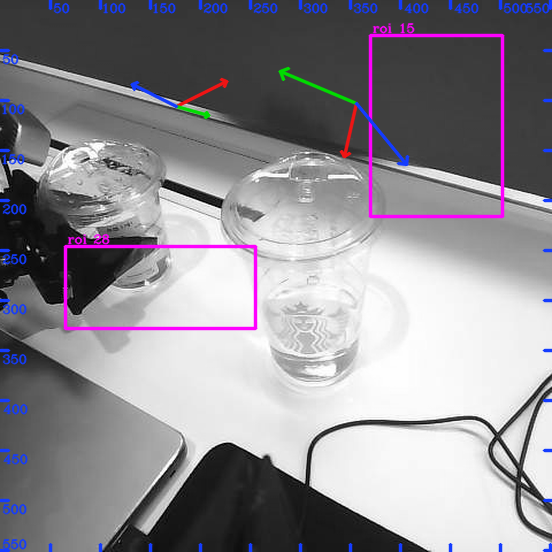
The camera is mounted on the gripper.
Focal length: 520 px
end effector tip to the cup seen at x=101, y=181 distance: 0.356 meters.
